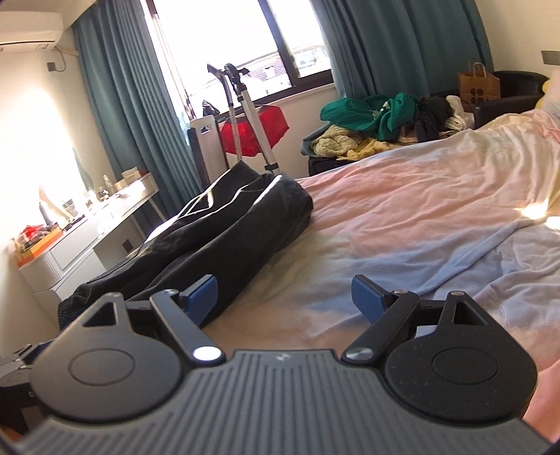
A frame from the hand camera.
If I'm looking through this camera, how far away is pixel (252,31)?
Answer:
155.4 centimeters
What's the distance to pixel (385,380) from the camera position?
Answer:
4.7 centimeters
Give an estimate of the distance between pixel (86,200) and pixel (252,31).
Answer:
169.3 centimeters
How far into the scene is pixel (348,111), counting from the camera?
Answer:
138.5 centimeters
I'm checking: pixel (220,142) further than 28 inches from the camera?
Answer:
yes
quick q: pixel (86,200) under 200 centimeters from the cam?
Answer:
yes
